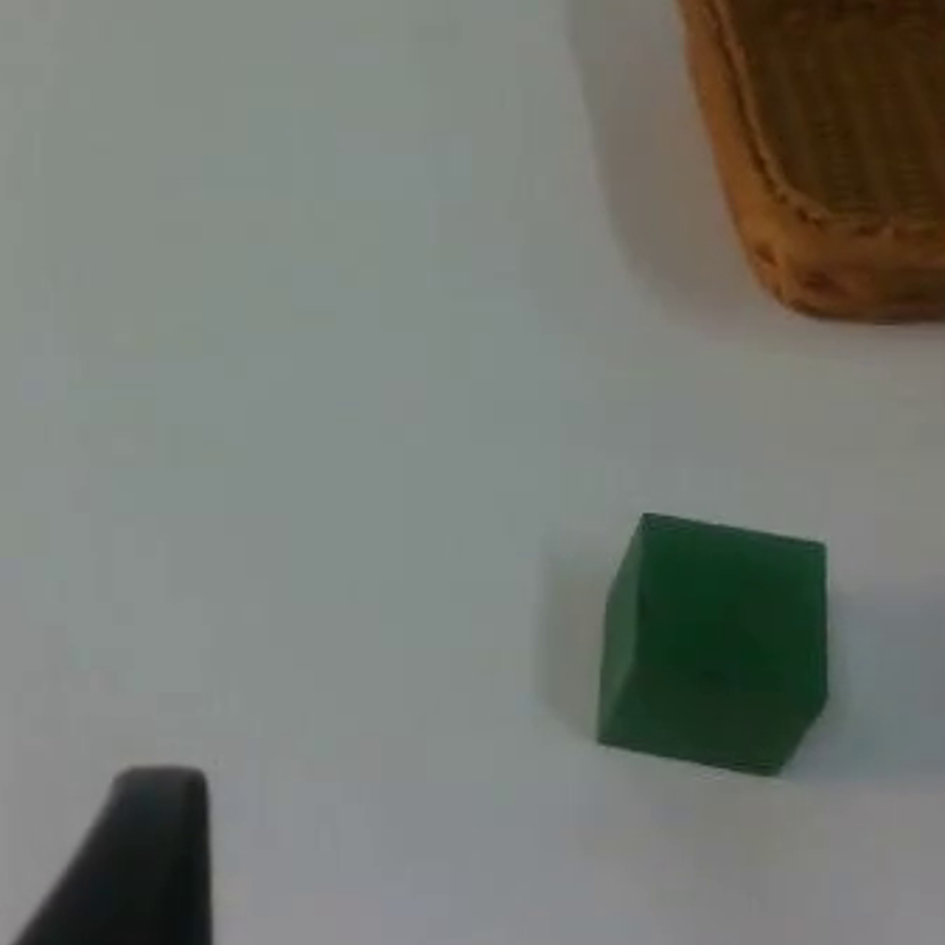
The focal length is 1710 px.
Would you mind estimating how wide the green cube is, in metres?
0.061 m
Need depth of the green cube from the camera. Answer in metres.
0.448 m
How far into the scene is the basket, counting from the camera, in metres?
0.515 m
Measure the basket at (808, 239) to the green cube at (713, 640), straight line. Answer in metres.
0.137 m
